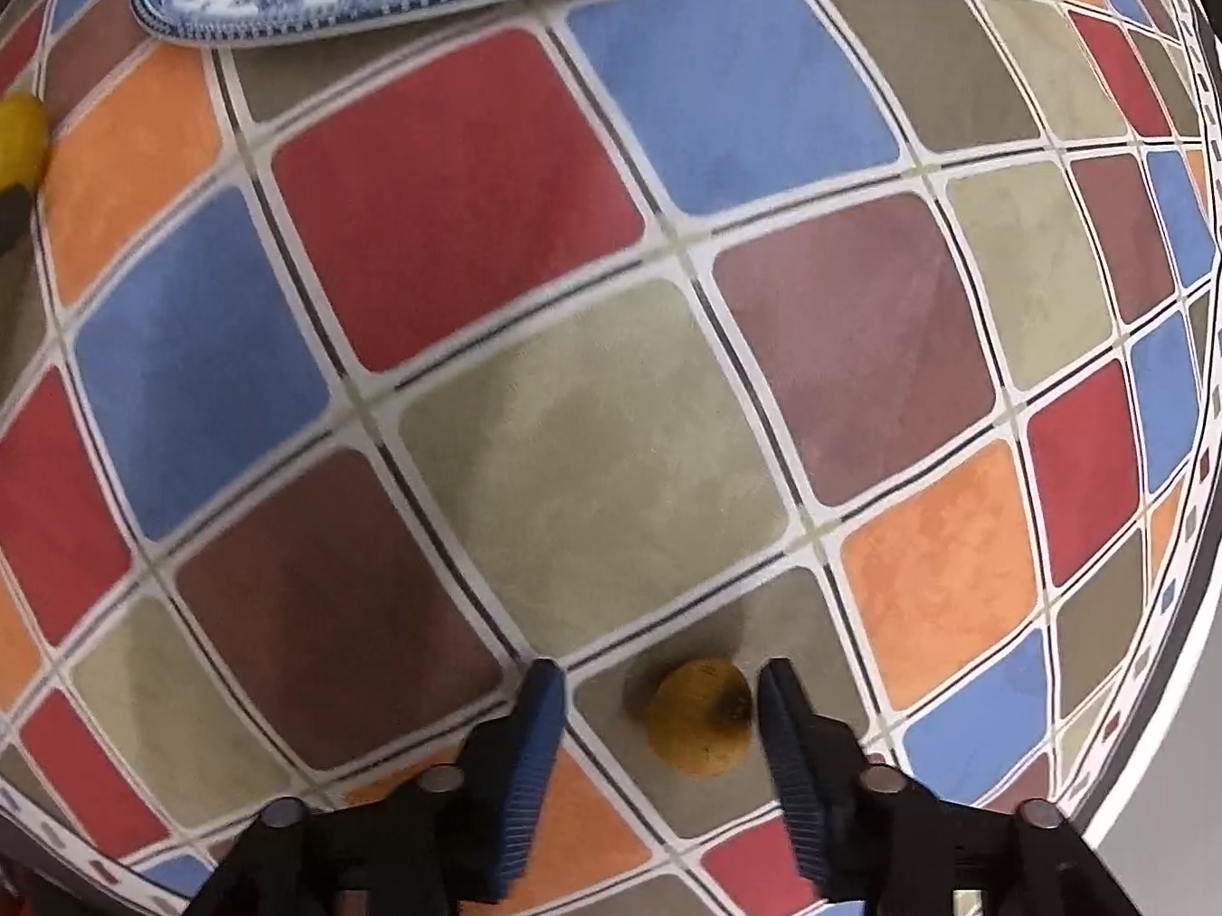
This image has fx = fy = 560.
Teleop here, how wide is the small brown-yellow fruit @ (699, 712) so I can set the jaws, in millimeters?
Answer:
25 millimeters.
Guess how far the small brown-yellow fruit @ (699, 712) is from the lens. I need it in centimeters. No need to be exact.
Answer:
12 centimeters.
